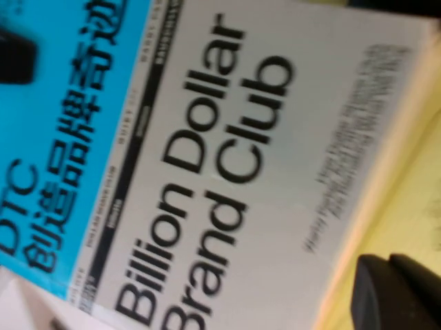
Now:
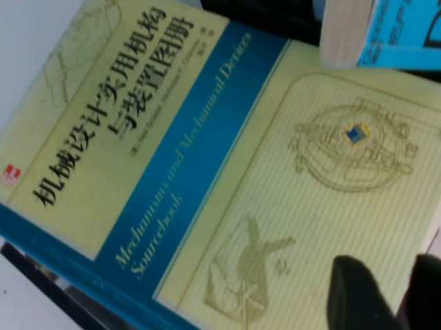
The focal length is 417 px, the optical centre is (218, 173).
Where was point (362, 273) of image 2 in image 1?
on the gripper
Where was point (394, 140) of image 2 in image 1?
out of view
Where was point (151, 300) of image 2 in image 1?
out of view
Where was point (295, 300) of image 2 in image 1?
out of view
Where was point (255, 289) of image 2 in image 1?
out of view
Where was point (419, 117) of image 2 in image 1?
out of view
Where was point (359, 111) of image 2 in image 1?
out of view
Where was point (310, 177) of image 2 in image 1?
out of view
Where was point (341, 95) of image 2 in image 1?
out of view
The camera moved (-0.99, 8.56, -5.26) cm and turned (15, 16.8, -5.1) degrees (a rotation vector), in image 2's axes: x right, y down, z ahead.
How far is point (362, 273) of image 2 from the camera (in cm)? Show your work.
Same point in image 1: it moves with the camera, so can't triangulate
Depth by eye: about 10.3 cm
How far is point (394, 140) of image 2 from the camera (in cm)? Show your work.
Same point in image 1: out of view, so can't triangulate
Depth by eye: about 22.9 cm
